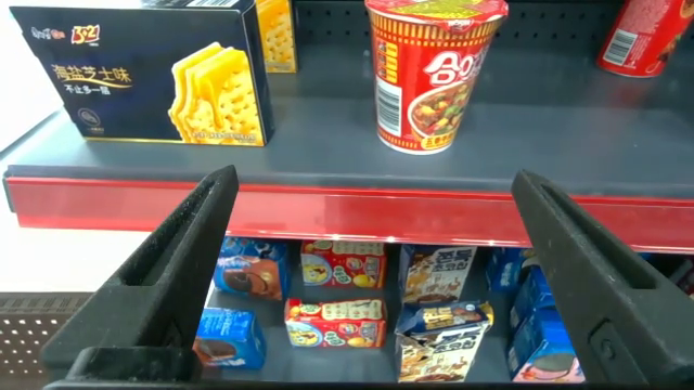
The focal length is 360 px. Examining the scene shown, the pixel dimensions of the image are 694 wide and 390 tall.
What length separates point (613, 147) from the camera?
264 millimetres

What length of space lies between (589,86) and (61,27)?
1.446 ft

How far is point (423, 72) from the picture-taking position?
208 mm

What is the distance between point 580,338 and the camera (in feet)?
0.28

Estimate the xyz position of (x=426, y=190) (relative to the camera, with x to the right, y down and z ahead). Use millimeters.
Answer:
(53, -5, 231)

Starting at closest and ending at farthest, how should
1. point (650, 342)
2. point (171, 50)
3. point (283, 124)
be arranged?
point (650, 342) → point (171, 50) → point (283, 124)

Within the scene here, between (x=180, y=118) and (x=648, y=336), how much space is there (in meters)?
0.27

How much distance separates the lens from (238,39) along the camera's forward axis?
0.703ft

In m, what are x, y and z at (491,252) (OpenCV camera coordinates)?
(0.256, 0.098, 0.615)

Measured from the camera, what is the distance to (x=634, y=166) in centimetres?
24.6

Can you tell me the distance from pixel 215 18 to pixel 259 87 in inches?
1.92

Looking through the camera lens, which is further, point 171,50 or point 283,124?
point 283,124

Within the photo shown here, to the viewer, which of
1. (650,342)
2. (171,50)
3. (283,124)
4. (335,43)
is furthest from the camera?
(335,43)

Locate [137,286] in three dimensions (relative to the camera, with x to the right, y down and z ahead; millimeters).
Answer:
(-45, 20, 76)

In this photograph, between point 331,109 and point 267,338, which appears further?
point 267,338

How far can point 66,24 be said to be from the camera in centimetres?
21.5

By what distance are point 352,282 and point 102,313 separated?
1.750 feet

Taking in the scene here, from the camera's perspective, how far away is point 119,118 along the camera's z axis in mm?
256

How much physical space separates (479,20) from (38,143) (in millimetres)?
318

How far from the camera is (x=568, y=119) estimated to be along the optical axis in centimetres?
29.5

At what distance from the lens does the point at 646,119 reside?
296 mm

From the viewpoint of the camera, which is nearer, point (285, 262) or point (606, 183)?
point (606, 183)

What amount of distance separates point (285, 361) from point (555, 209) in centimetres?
49.3
